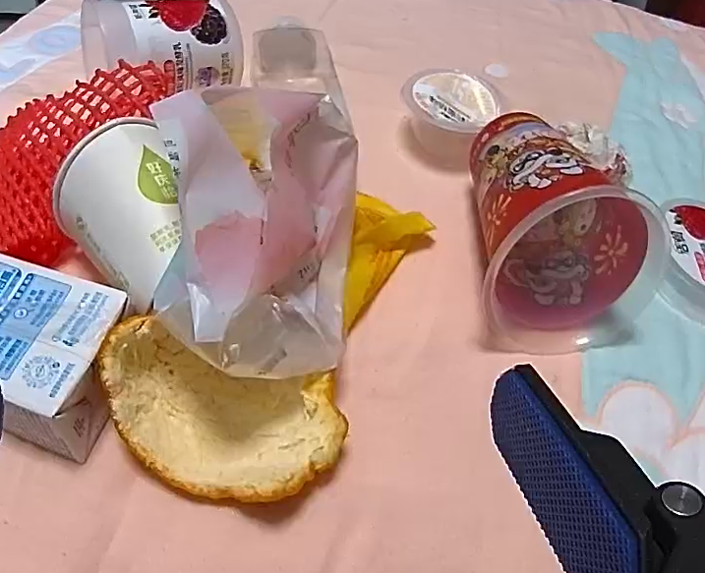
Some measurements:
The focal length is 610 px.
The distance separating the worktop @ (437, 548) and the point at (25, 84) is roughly 42.5 cm.
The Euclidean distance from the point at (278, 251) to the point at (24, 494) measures 14.3 cm.
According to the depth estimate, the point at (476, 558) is 21.8 cm from the camera.
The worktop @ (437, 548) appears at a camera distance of 22.0 cm.
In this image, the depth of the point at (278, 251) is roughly 22.1 cm.
